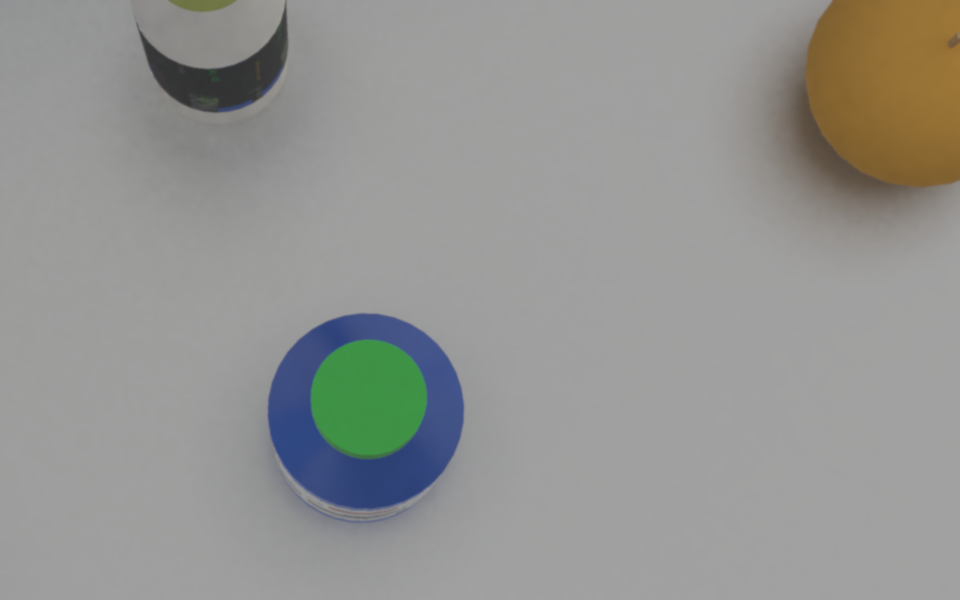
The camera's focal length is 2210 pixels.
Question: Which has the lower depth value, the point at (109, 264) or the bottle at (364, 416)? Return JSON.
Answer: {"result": "bottle at (364, 416)"}

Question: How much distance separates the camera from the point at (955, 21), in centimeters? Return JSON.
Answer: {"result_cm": 64.6}

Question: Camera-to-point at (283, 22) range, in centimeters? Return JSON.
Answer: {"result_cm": 63.8}

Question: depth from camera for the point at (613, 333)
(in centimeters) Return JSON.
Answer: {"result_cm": 69.0}

